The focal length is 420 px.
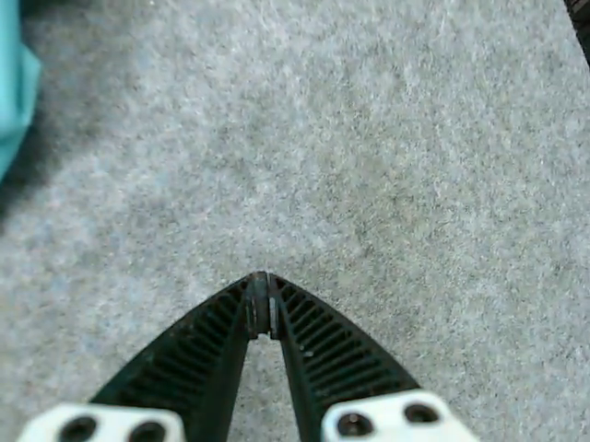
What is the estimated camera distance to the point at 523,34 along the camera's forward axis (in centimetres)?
18.7

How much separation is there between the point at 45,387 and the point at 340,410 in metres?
0.105

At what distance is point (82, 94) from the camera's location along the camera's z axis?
129 mm

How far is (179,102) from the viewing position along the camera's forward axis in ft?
0.456

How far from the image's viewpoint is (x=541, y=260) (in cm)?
20.2

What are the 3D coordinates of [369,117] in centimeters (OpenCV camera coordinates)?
(3.3, -3.9, 16.5)

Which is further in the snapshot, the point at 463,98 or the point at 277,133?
the point at 463,98

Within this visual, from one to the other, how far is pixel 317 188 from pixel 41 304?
0.327 ft

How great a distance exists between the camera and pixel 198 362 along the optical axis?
9.0 cm

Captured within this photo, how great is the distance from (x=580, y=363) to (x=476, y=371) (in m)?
0.071

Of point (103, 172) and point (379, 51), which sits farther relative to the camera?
point (379, 51)

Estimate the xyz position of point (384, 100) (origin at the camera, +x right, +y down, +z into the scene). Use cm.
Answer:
(4.0, -4.6, 16.7)

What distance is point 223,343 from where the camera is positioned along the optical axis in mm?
99

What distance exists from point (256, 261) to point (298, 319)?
0.050 m

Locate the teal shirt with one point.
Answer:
[11,91]

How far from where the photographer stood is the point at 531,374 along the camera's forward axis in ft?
0.679

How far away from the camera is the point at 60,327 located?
0.433ft

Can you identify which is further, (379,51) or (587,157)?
(587,157)
